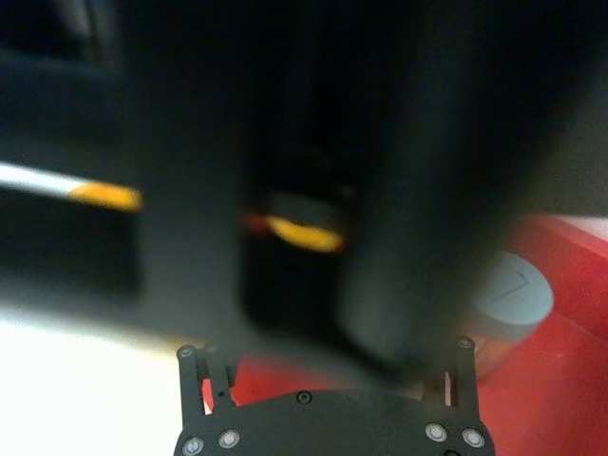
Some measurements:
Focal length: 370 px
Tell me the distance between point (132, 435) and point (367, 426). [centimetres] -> ~21 cm
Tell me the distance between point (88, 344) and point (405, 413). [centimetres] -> ~27 cm
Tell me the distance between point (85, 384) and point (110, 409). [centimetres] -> ~3 cm
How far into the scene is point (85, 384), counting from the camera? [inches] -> Around 10 in.
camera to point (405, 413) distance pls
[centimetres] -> Its depth is about 11 cm.
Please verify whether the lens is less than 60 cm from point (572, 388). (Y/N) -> Y
